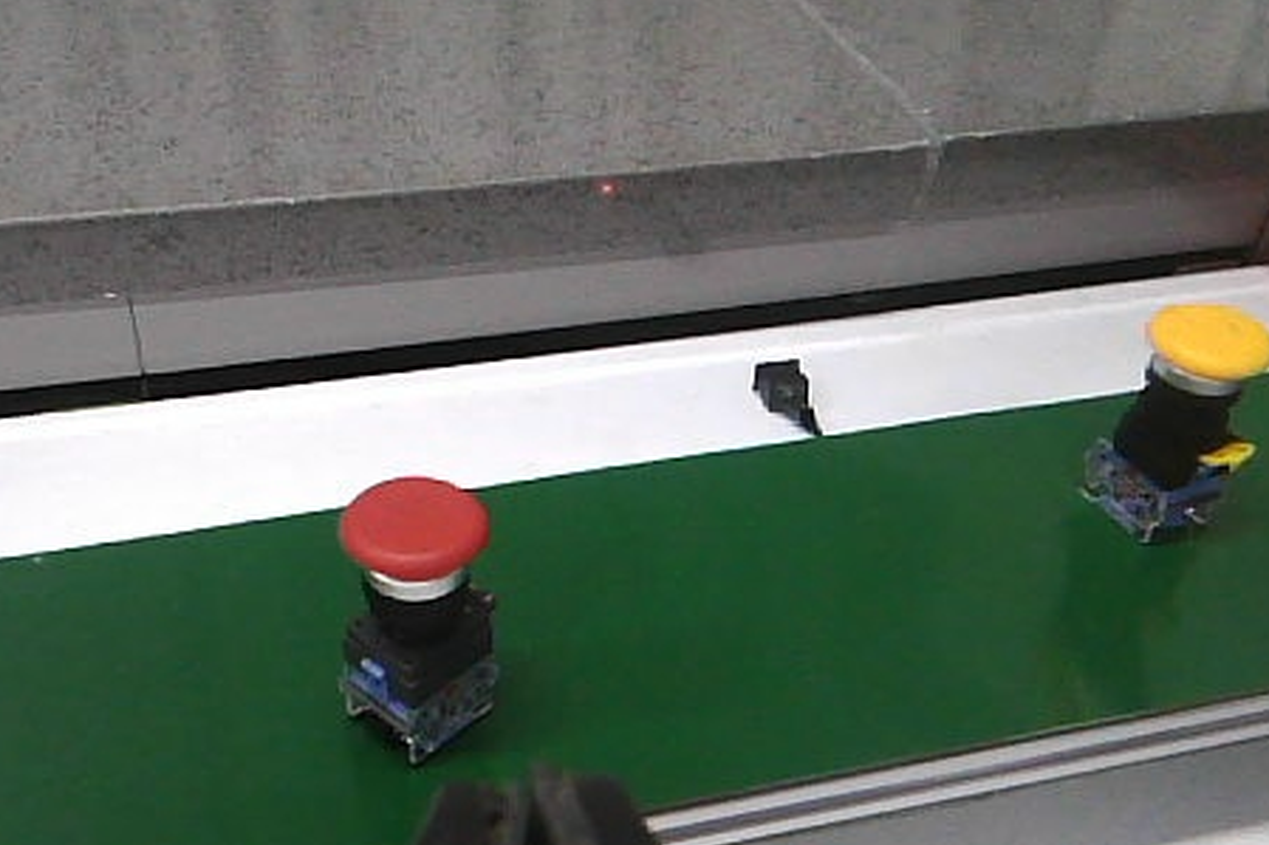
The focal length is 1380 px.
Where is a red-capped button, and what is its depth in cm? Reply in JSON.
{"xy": [414, 529], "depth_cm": 34.4}
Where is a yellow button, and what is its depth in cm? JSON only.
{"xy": [1205, 340], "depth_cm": 41.4}
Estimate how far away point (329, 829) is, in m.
0.374
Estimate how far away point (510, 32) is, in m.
0.728
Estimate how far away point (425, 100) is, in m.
0.659
